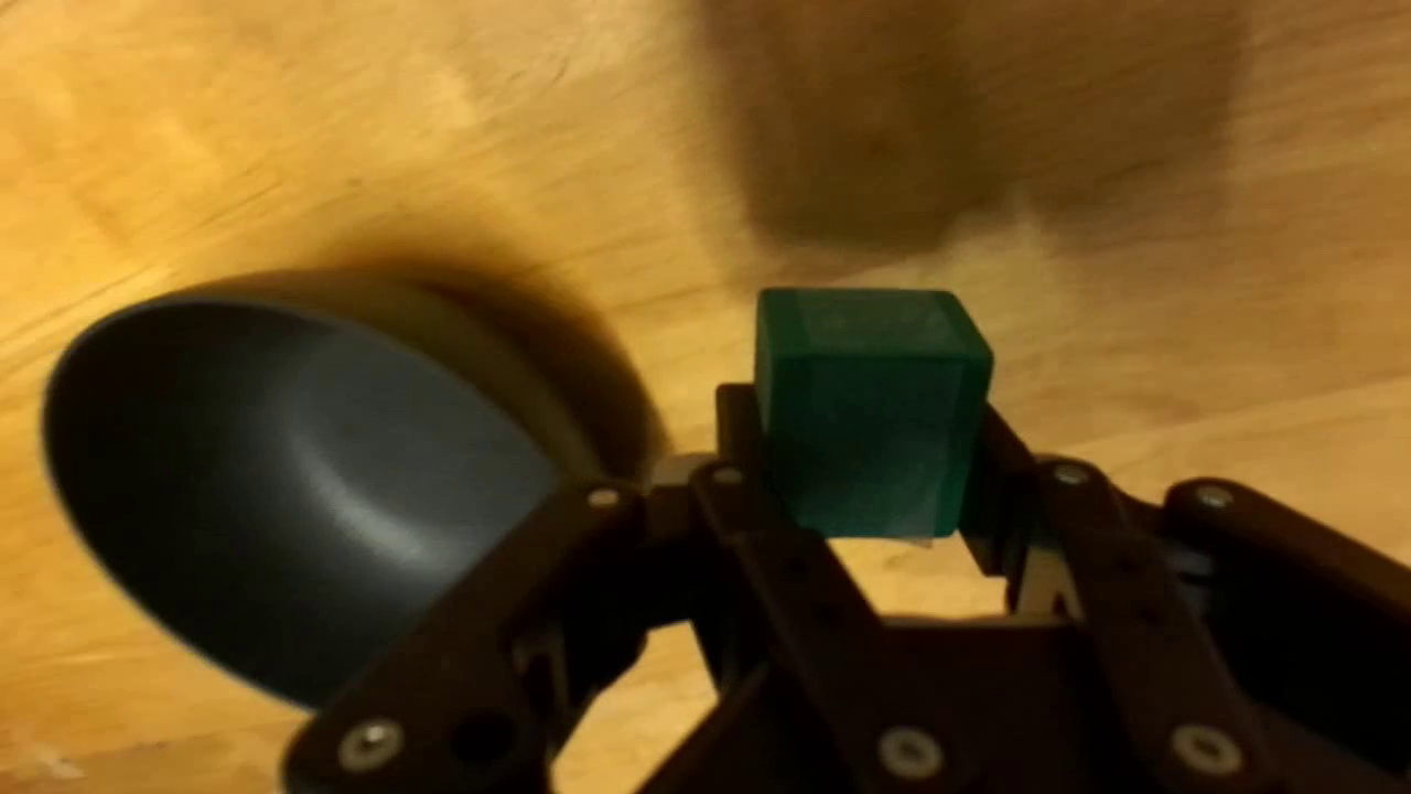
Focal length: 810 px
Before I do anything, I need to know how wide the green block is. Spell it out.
four centimetres
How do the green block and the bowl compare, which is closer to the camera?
the green block
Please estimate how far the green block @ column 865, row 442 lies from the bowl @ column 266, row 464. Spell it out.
twenty-four centimetres
